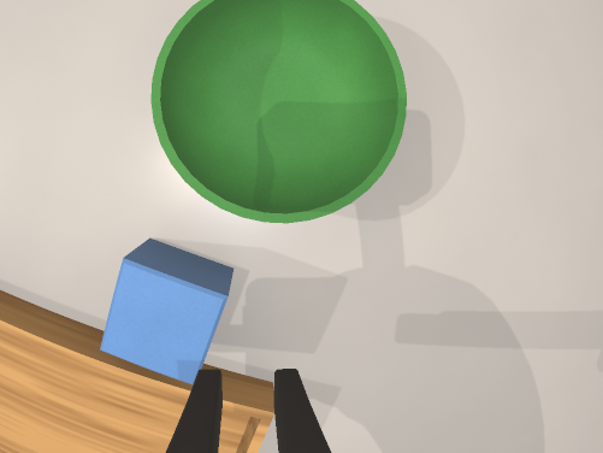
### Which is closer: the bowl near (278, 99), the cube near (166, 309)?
the cube

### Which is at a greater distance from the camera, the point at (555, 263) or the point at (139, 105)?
the point at (555, 263)

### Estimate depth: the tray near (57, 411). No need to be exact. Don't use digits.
one hundred forty-nine millimetres

